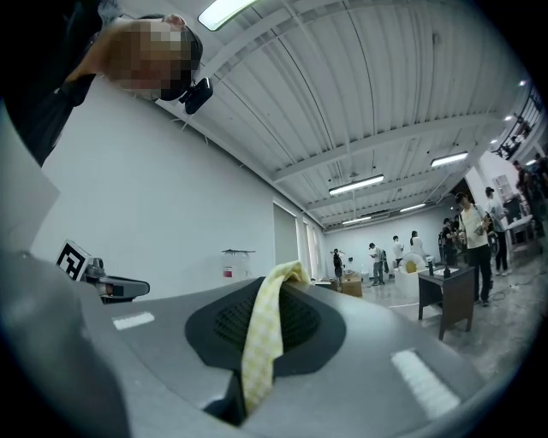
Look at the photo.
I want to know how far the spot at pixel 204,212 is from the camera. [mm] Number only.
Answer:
1341
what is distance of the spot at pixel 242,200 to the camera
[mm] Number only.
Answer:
1933
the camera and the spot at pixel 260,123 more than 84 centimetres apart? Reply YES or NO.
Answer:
YES.
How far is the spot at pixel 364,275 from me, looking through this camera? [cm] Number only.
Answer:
399.2
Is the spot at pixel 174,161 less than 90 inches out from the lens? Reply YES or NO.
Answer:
YES.
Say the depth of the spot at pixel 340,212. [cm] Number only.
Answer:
431.0
